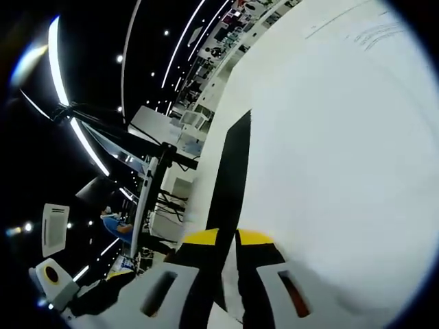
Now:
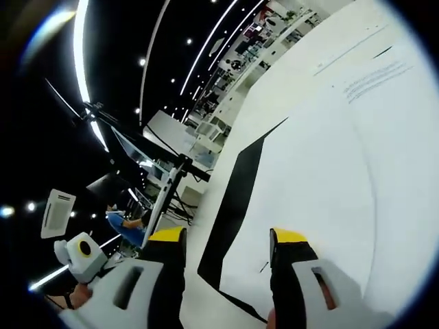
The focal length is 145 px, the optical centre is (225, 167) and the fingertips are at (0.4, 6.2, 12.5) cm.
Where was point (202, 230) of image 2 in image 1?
[196, 225]
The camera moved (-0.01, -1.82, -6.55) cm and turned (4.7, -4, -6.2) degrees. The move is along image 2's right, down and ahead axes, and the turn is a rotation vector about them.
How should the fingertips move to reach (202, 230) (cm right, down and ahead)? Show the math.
Same point in image 1: (196, 225)
Lens distortion: small
With the camera's turn undone = (196, 225) rotated by (-4.7, 4, 6.2) degrees = (199, 235)
Disparity in y = 235 - 230 = 5 px, too small to triangulate
Depth by eye ≈ 34.1 cm
Right of the camera ≈ -5.9 cm
Down from the camera ≈ 16.0 cm
From the fingertips = (right, down, depth) - fingertips = (-5.9, 16.0, 34.1) - (0.4, 6.2, 12.5) = (-6.3, 9.8, 21.6) cm
Between the fingers? no
